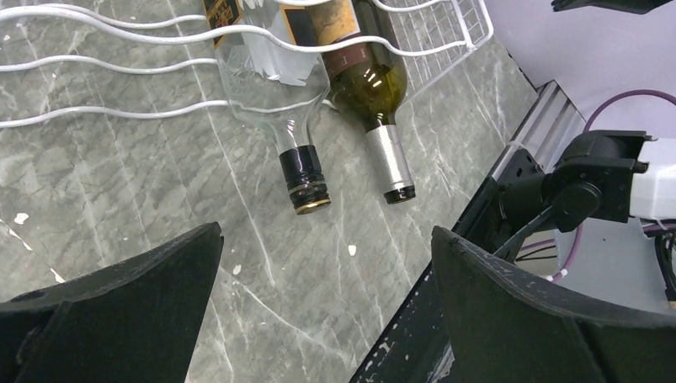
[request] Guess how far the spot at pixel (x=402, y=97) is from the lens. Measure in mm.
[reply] 332 mm.
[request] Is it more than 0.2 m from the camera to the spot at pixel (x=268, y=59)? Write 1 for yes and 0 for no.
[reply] 1
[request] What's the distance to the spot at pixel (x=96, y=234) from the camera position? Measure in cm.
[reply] 24.9 cm.
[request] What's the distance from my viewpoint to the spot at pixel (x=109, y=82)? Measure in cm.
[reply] 27.9 cm.
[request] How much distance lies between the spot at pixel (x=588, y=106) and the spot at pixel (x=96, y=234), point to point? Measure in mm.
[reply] 699 mm.
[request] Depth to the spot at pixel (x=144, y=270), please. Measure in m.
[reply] 0.094 m.
